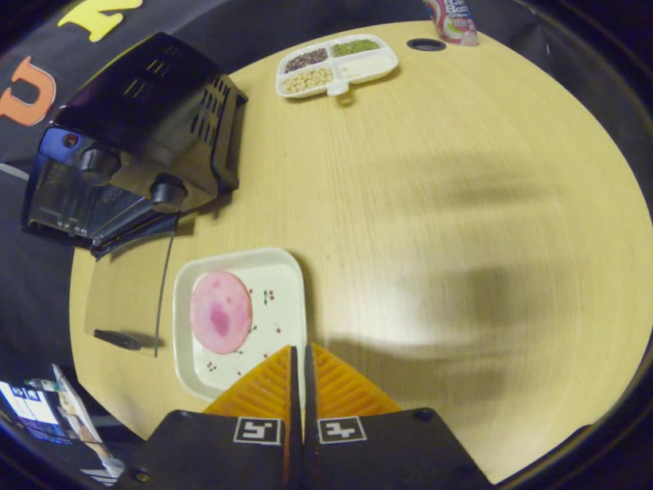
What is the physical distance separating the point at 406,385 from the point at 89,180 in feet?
0.939

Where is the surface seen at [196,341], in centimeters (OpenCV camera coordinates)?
(-12.7, 10.9, 21.1)

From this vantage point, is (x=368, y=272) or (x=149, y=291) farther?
(x=149, y=291)

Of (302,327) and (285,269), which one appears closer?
(302,327)

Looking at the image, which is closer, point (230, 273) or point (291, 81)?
point (230, 273)

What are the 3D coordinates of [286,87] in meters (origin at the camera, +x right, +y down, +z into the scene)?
(-0.041, -0.219, 0.251)

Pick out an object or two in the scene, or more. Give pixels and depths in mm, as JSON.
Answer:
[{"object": "white plate", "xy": [283, 276], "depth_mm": 195}, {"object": "table", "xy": [437, 220], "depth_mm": 165}]

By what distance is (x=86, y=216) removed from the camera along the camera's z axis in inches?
11.33

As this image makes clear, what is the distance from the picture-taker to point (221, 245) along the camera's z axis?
235 mm

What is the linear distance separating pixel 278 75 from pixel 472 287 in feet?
1.134

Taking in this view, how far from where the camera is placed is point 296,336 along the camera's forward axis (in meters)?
0.176

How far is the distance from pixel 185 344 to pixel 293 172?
218 mm

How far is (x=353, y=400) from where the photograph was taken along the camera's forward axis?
8.7 centimetres

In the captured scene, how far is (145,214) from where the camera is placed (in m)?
0.233

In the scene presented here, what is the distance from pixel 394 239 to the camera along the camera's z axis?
0.570ft

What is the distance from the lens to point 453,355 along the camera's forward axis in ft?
0.445

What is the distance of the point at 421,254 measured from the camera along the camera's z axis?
164 millimetres

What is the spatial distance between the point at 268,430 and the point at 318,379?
0.152 feet
